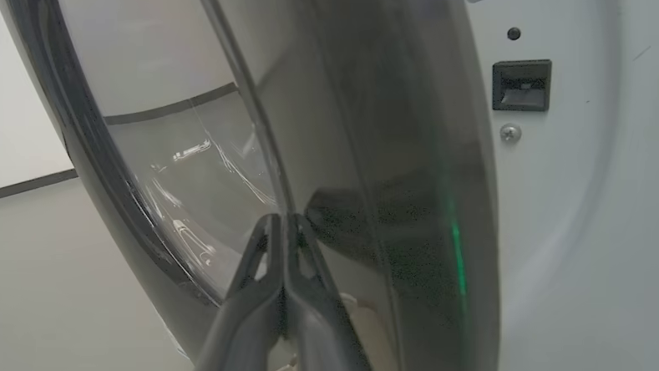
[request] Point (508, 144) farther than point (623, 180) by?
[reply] ~0.029 m
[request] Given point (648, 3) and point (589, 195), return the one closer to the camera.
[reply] Point (648, 3)
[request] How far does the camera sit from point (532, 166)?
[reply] ~0.170 m
